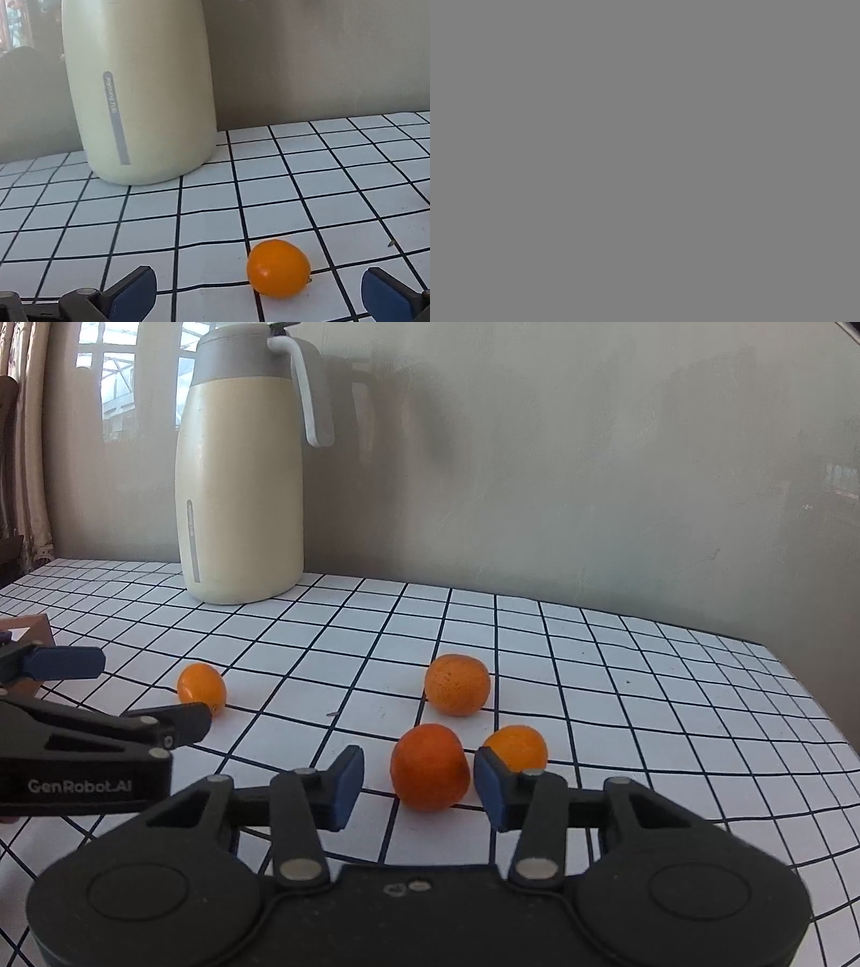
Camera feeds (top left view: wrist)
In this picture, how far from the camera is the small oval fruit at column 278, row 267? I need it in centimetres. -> 18.5 cm.
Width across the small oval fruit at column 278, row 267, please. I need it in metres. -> 0.034 m.
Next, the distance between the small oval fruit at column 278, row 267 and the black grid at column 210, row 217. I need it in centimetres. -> 9.7 cm.
